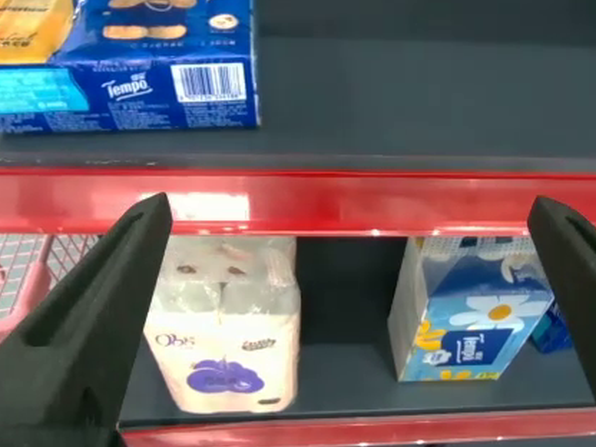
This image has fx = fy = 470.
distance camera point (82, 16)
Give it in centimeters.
Roughly 26.5 cm.
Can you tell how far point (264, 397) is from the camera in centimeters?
Roughly 52.5 cm.
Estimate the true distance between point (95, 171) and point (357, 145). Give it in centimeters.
Roughly 14.6 cm.
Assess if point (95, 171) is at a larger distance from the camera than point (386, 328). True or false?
False.
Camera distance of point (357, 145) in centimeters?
Roughly 26.5 cm.
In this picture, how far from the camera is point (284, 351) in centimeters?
Roughly 46.9 cm.
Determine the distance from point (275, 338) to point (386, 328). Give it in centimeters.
Roughly 22.9 cm.
